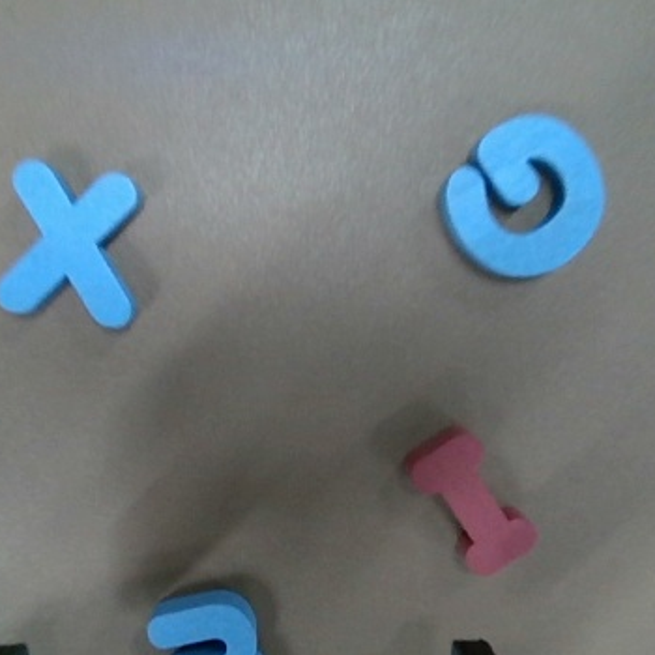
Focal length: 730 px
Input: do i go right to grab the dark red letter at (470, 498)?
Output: Yep
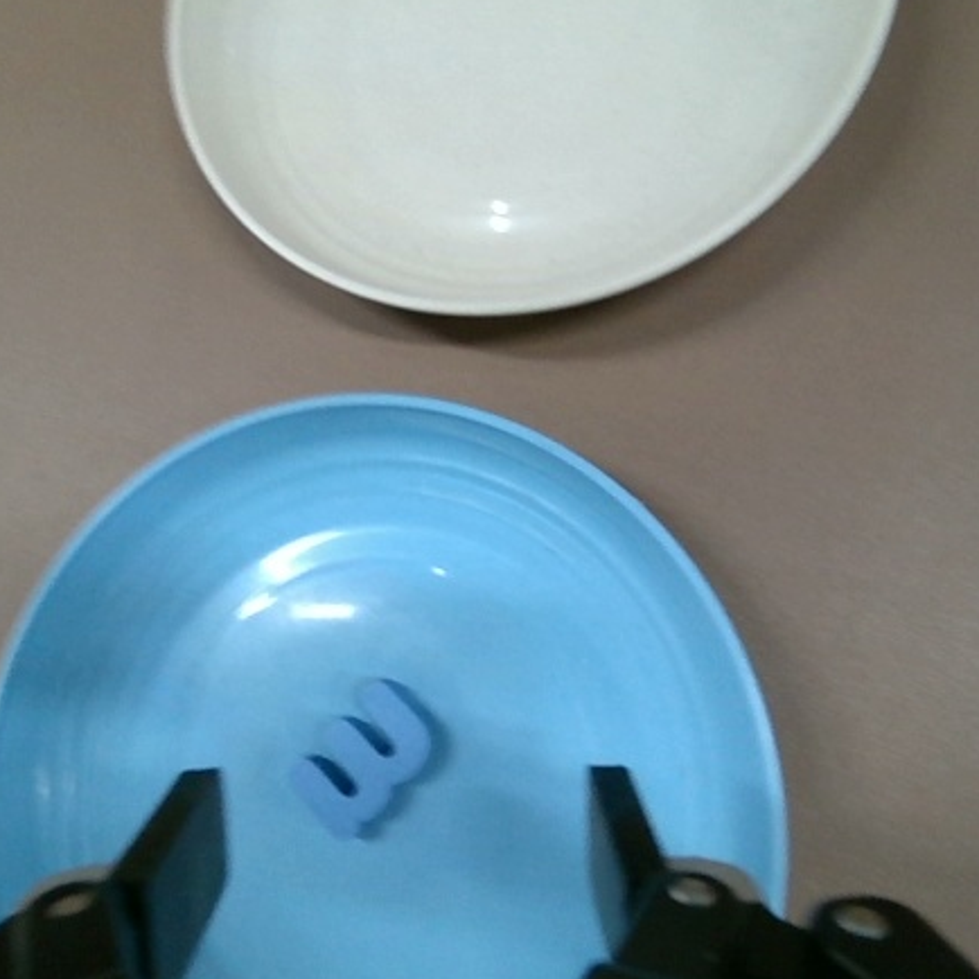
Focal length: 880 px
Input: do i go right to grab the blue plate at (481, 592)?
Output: Yep
